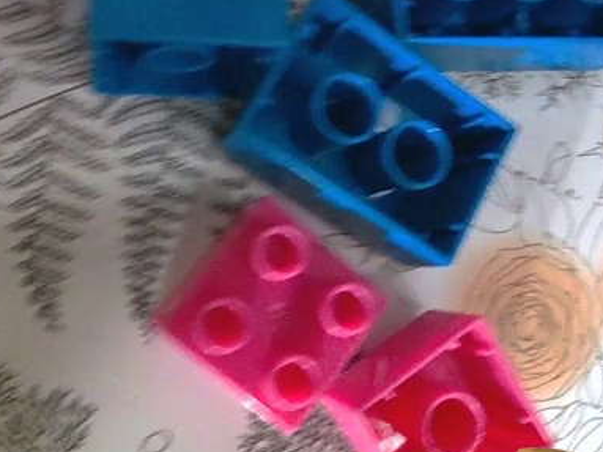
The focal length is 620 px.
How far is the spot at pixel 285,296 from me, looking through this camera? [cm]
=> About 11.0 cm.
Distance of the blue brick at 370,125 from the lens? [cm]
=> Around 11.6 cm.
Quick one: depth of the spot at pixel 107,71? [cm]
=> Maybe 11.2 cm.
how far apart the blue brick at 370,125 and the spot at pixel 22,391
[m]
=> The distance is about 0.083 m.
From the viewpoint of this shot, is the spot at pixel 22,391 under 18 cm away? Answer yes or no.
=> Yes
